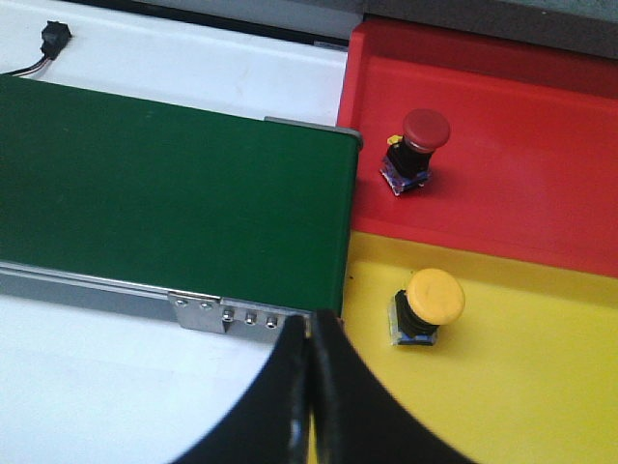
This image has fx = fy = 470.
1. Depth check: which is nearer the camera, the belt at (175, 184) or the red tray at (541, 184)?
the belt
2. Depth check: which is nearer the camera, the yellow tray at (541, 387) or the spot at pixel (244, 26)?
the yellow tray at (541, 387)
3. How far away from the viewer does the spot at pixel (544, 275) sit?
approximately 38.0 centimetres
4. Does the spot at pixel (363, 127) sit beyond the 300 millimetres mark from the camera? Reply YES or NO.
YES
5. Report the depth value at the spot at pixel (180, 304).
approximately 31.5 centimetres
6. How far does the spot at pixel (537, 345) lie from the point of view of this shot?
approximately 37.3 centimetres
